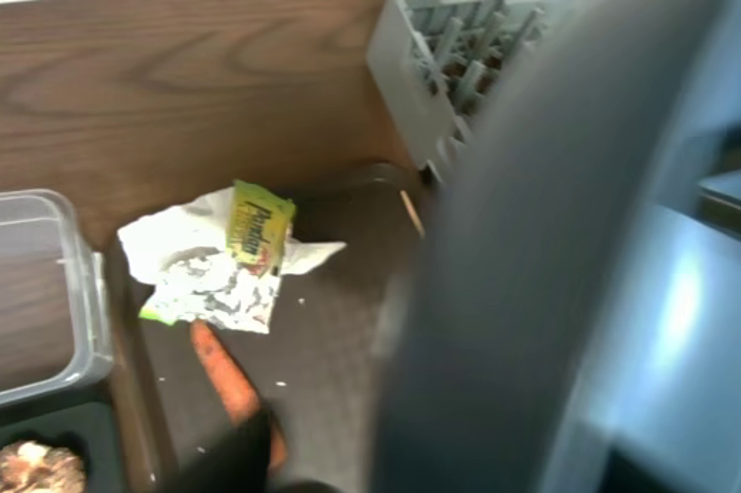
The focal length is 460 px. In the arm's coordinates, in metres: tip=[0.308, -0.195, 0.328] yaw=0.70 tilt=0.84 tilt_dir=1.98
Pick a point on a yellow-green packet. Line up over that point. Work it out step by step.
Yellow-green packet: at (262, 213)
Where the gripper would land: (291, 420)
Offset right in the picture ≈ -0.041 m
Offset up in the picture ≈ 0.158 m
Picture right, in the arm's axes = (cos(yaw), sin(yaw)) = (cos(0.70), sin(0.70)) = (0.765, 0.644)
Picture up, in the arm's axes = (-sin(yaw), cos(yaw)) = (-0.644, 0.765)
Move = offset right × picture right + offset up × picture up = -0.041 × (0.765, 0.644) + 0.158 × (-0.644, 0.765) = (-0.133, 0.094) m
New position = tip + move = (0.308, -0.195) + (-0.133, 0.094) = (0.175, -0.101) m
Length of the move = √((-0.133)² + 0.094²) = 0.163 m
Lined up before the move (within 0.02 m)? 0.163 ≥ 0.02, so no
